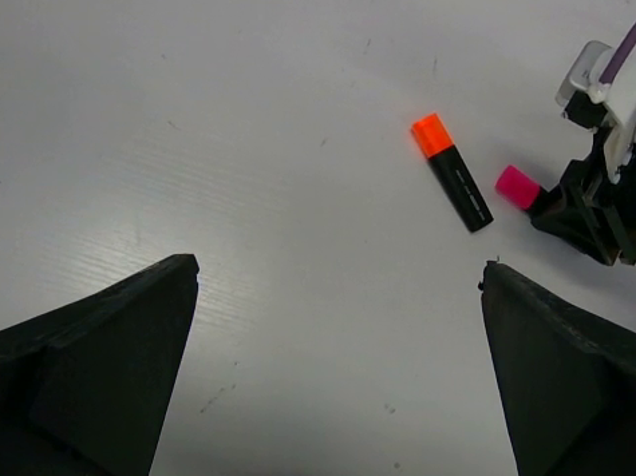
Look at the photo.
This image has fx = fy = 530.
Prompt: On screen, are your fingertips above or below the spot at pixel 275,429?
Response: above

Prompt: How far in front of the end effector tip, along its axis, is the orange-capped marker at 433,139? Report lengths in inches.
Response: 9.5 inches

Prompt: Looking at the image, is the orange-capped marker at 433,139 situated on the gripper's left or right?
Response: right

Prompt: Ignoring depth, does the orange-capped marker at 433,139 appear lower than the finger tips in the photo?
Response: no

